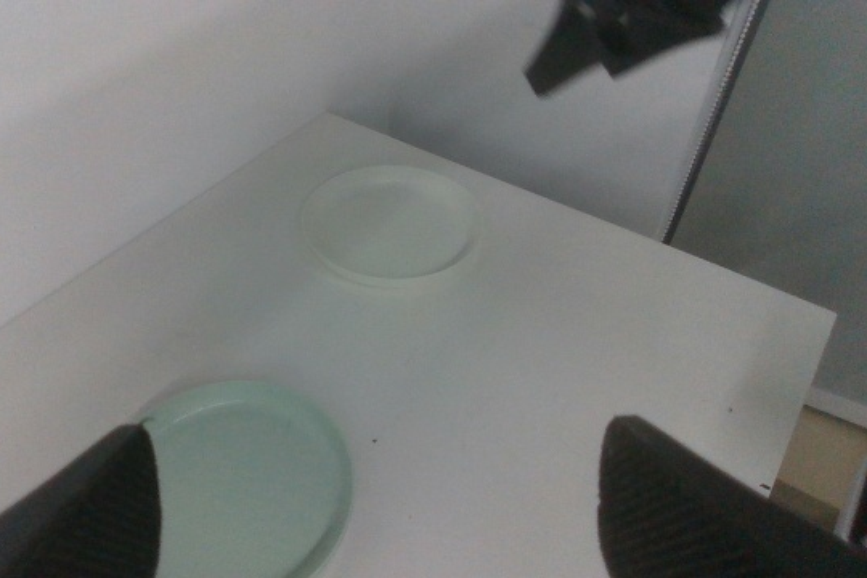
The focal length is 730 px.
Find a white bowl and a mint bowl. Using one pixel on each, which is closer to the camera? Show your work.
White bowl: pixel (387, 225), depth: about 78.2 cm
Mint bowl: pixel (243, 498), depth: about 56.8 cm
Comparison: 56.8 < 78.2
Closer: mint bowl
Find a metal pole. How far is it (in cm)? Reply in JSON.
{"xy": [716, 111], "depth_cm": 79.8}
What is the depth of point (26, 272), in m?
0.676
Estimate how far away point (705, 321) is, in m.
0.671
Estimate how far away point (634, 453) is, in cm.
10.5
